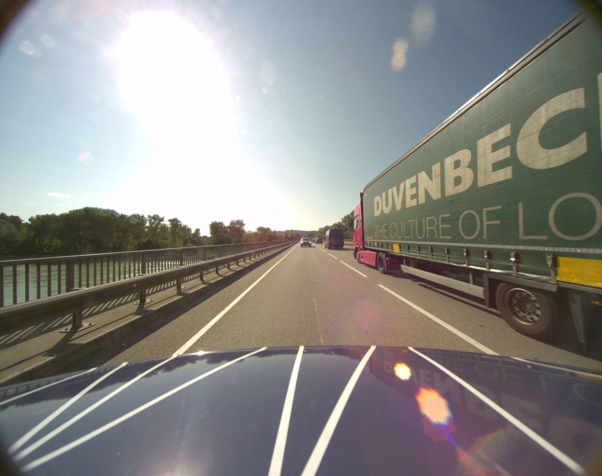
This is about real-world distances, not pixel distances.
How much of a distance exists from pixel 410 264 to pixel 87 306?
7233mm

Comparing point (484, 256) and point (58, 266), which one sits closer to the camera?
point (484, 256)

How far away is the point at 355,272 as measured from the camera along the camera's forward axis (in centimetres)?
976

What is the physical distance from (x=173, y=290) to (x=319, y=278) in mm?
5120

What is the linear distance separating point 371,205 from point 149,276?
8814 mm

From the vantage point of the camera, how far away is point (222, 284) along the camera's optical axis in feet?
24.8

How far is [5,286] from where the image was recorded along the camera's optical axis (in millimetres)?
3289

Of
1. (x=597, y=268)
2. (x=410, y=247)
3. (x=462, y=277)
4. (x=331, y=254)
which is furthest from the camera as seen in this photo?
(x=331, y=254)

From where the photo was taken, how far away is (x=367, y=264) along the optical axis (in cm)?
1059

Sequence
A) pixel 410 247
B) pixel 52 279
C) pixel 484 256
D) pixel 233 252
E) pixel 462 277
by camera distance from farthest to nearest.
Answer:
pixel 233 252, pixel 410 247, pixel 462 277, pixel 52 279, pixel 484 256

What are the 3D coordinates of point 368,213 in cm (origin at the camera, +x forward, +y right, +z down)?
(1001, 315, -125)

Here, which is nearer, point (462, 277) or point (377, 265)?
point (462, 277)

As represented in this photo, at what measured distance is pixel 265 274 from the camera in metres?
10.1

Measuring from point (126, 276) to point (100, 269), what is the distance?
874mm

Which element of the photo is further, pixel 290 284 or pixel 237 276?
pixel 237 276

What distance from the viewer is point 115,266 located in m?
5.20

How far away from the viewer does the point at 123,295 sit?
3804 millimetres

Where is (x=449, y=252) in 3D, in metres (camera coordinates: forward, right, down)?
(4.49, 3.14, 0.27)

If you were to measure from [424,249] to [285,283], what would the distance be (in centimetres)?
468

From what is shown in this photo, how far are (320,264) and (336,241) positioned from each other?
1474 cm

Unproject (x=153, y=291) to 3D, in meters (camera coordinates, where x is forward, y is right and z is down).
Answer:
(4.50, -3.18, 1.08)

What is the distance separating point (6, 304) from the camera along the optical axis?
3304mm

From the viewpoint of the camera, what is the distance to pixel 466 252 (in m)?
4.08
